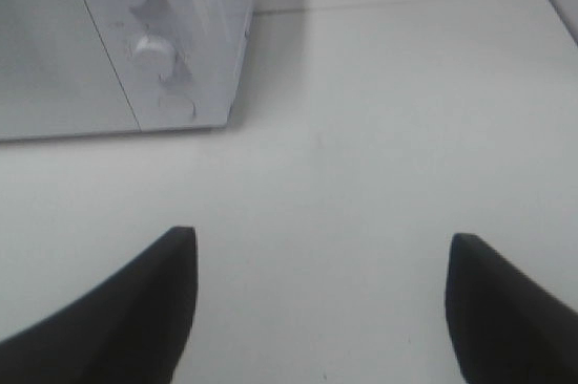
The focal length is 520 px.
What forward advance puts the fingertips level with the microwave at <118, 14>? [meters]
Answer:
0.370
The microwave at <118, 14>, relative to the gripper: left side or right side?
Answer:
left
